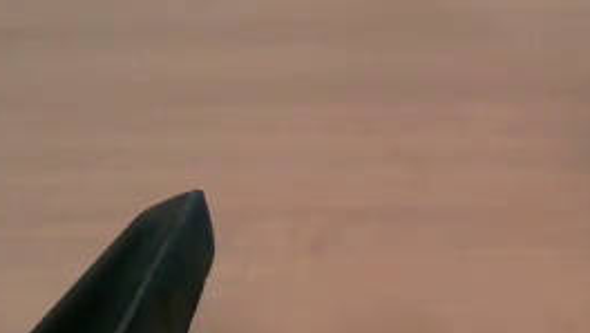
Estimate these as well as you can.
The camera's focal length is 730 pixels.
Along the camera's viewing axis, pixel x=363, y=43 is 59.3 cm out.
The camera is separated from pixel x=30, y=188 by 49.4 cm.
Between pixel x=562, y=269 and pixel x=103, y=110, the more distant from the lens is pixel x=103, y=110.
The 3D distance between pixel x=363, y=43 and pixel x=562, y=269 comes to 28.4 cm.
For pixel x=497, y=269 versus pixel x=25, y=72, closer to the camera is pixel x=497, y=269.
As far as I can tell, pixel x=492, y=32 is 58.7 cm from the camera.
